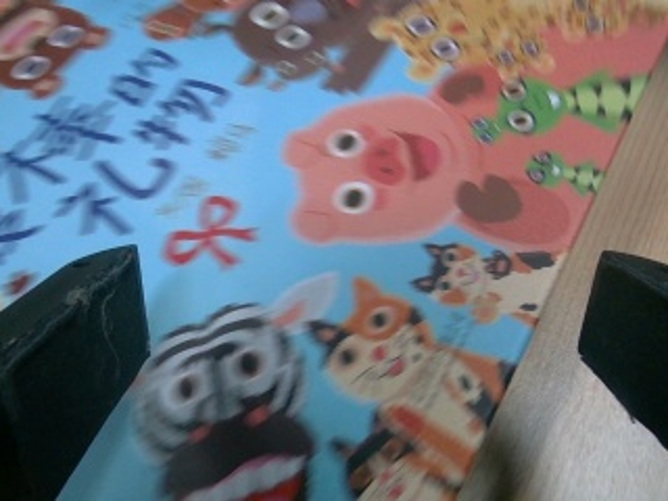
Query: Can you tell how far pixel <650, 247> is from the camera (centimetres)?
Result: 14.5cm
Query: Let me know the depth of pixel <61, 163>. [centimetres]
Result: 15.0cm
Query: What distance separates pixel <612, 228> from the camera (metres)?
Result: 0.150m
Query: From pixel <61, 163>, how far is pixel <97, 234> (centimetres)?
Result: 3.2cm
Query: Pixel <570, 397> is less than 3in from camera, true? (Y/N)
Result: N
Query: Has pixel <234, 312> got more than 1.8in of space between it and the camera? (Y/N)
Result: Y
